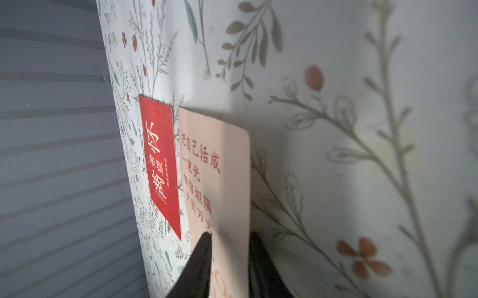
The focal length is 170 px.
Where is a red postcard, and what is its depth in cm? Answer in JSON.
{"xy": [156, 112], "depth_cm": 16.3}
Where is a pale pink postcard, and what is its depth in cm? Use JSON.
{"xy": [214, 142], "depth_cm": 9.5}
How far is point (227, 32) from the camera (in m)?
0.080
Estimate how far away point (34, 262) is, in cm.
34.4
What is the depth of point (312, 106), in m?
0.058
